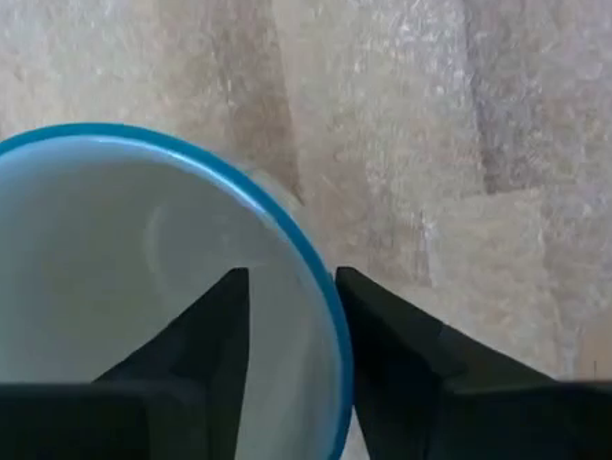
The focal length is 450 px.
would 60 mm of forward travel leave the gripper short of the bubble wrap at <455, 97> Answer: yes
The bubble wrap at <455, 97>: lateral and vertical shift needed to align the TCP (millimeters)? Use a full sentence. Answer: In the wrist camera view, aligning the jaws with the bubble wrap at <455, 97> takes a move of 65 mm to the right and 38 mm up.
